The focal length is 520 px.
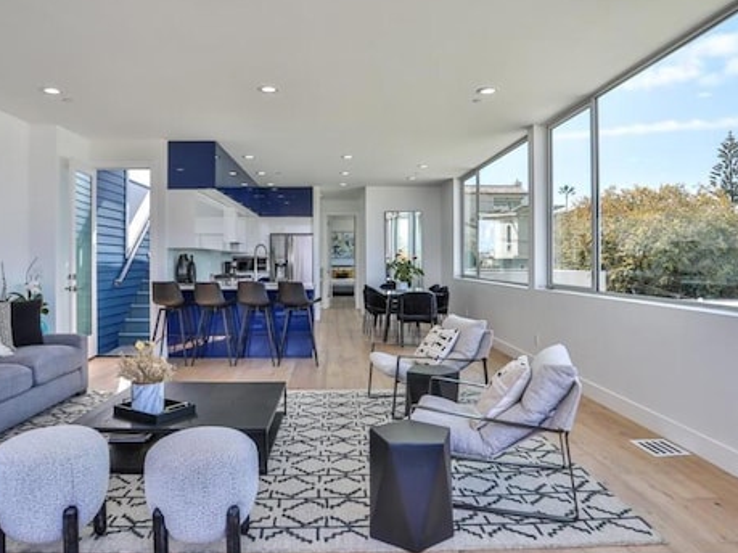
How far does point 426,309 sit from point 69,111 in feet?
16.0

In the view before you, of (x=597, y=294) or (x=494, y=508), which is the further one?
(x=597, y=294)

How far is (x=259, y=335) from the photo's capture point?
21.1ft

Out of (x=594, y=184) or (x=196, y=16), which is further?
(x=594, y=184)

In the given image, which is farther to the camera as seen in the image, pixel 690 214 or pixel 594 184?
pixel 594 184

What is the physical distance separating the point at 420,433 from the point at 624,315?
259cm

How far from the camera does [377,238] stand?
10836mm

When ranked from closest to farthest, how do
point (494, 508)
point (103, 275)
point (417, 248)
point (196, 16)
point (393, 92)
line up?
1. point (494, 508)
2. point (196, 16)
3. point (393, 92)
4. point (103, 275)
5. point (417, 248)

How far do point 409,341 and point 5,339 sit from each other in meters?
5.16

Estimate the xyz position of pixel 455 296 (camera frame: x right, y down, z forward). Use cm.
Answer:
(162, 37, 984)

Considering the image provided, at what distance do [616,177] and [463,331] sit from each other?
73.2 inches

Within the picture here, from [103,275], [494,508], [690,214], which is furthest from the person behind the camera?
[103,275]

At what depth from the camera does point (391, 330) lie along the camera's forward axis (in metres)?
8.76

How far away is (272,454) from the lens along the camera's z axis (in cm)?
330

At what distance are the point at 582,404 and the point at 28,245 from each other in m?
5.87

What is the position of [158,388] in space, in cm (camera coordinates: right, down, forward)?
(-121, 64, 289)

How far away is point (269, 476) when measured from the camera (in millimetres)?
2951

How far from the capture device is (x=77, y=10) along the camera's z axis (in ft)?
9.65

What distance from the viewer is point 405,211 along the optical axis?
10.9 m

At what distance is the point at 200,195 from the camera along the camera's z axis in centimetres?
633

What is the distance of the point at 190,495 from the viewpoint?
6.60 feet

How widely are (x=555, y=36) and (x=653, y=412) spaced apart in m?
2.73

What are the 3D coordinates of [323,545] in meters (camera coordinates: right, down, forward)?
(-0.20, 1.17, 2.26)
